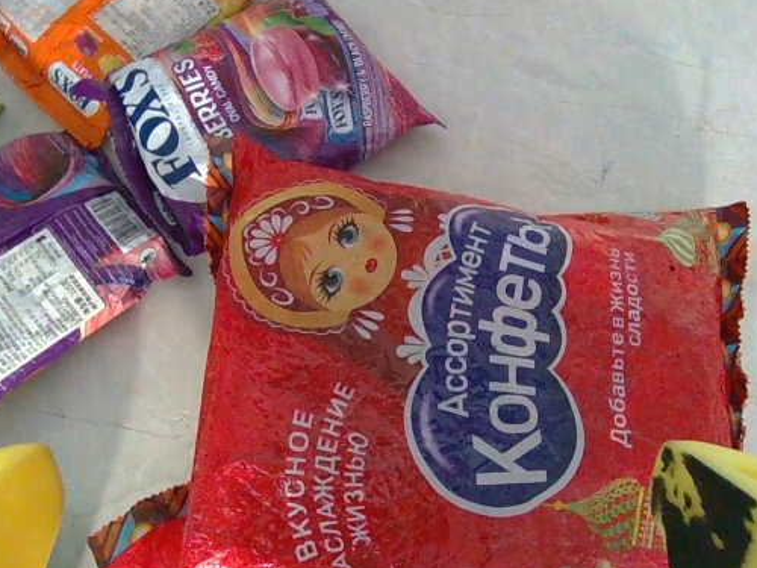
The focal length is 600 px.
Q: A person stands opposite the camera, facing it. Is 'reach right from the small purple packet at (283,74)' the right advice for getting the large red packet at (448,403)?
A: no
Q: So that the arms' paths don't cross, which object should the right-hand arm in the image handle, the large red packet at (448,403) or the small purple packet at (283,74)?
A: the large red packet
